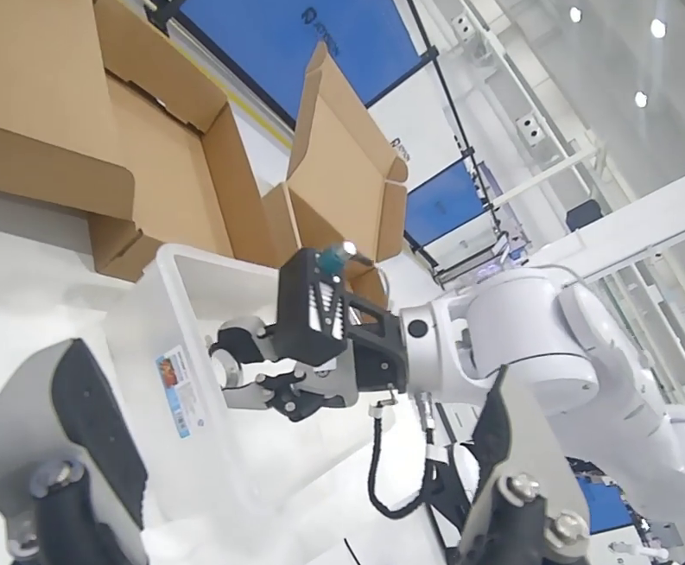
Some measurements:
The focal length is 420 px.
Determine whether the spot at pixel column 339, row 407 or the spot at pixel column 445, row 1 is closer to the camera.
spot at pixel column 339, row 407

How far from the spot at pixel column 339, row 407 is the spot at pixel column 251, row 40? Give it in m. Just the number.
2.69

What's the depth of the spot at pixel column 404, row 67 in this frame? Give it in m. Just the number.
3.11

